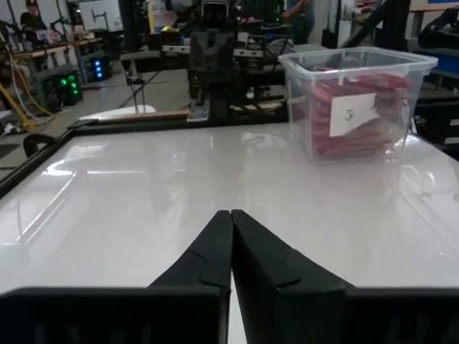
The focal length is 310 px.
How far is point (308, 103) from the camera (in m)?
0.474
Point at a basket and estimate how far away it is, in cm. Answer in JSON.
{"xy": [359, 100], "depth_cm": 44.2}
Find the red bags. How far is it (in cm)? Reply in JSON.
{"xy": [383, 132], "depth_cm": 47.5}
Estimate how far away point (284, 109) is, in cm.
72.4
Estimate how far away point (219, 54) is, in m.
0.497
